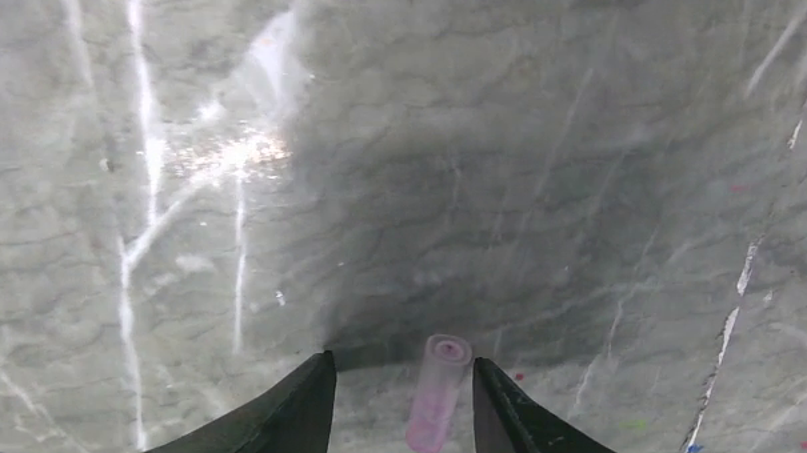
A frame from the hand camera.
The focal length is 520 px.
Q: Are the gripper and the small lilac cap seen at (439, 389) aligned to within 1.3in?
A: yes
